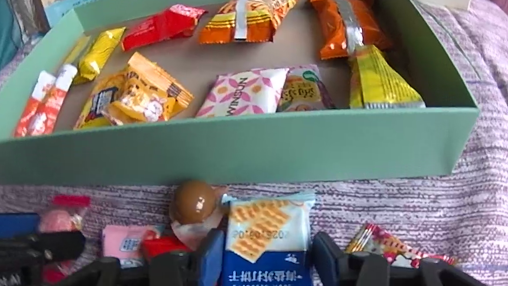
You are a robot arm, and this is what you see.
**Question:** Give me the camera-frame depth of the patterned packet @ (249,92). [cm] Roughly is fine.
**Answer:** Approx. 22 cm

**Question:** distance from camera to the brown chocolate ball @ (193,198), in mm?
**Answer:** Approx. 177 mm

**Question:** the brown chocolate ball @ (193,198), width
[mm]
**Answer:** Approx. 25 mm

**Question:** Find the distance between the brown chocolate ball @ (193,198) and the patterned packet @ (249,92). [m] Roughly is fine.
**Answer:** Approx. 0.09 m

